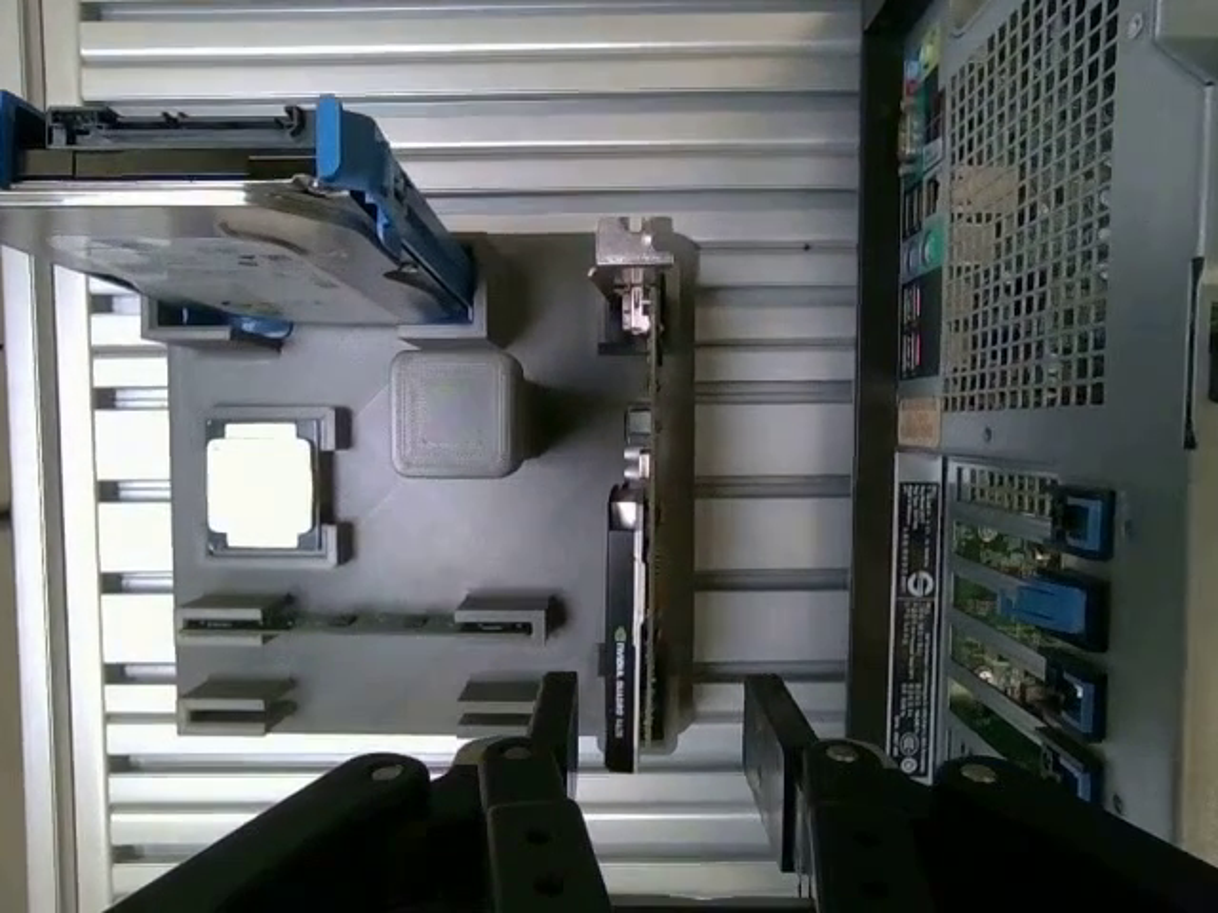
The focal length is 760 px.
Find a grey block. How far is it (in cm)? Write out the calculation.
Pixel: (459, 407)
Opposite edges: (391, 412), (522, 412)
Size in the image = 522 − 391 = 131 px
Real size ≈ 2.9 cm
Distance from the camera = focal length × real size / size in the image = 760 × 2.9 / 131 = 16.8 cm
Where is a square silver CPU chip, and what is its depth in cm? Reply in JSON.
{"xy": [259, 485], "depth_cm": 29.4}
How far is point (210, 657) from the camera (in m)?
0.312
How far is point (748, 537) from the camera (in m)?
0.315
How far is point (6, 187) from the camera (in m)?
0.157
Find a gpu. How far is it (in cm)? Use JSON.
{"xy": [638, 516], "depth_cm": 23.5}
